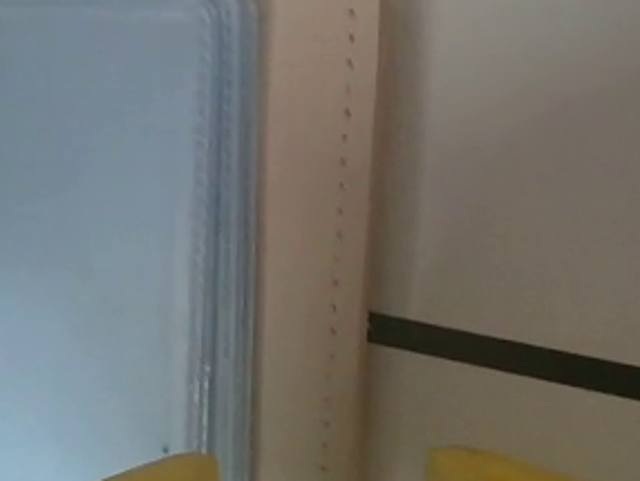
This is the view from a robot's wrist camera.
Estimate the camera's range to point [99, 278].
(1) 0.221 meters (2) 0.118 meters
2
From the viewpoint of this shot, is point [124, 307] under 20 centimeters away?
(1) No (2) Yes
2
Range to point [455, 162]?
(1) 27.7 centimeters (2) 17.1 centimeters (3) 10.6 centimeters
3
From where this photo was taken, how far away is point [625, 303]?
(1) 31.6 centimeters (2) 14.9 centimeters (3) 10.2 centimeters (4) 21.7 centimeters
3
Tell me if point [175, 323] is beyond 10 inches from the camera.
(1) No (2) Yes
1
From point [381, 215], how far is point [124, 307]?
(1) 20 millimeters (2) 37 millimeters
2
